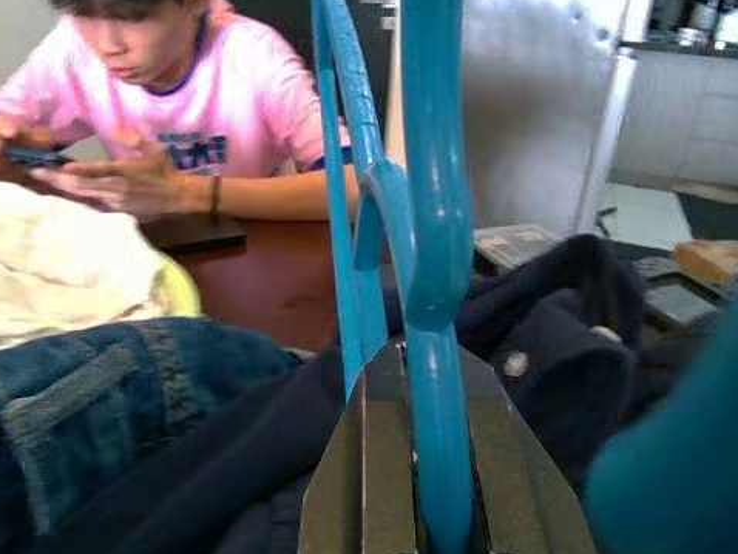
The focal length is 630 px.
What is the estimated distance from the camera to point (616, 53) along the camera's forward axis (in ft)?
5.021

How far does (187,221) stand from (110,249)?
341 mm

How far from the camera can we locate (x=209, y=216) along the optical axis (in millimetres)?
776

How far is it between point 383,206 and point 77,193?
0.711 metres

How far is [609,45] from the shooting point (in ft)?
5.042

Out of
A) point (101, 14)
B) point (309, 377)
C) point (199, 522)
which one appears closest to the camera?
point (199, 522)

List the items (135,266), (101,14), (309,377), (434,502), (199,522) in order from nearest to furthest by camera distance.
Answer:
1. (434,502)
2. (199,522)
3. (309,377)
4. (135,266)
5. (101,14)

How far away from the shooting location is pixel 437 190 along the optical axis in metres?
0.065

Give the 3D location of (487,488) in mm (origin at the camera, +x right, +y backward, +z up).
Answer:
(13, -70, -24)

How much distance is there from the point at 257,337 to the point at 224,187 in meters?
0.465

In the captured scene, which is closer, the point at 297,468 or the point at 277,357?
the point at 297,468

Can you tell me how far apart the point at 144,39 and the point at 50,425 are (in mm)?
630

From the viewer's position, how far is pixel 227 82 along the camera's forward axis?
0.861 m

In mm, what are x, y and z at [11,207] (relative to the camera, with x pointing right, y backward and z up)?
(-255, -445, 50)

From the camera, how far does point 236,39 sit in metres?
0.850

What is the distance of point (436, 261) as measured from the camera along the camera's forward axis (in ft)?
0.219

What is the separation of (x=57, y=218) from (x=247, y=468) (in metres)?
0.308

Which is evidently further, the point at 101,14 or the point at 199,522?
the point at 101,14

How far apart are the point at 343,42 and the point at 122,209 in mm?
658

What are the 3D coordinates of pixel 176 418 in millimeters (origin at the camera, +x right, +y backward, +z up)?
(-86, -280, -63)

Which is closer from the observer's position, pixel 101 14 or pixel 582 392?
pixel 582 392

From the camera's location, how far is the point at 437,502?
6.9 cm

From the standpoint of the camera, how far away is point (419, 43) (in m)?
0.063
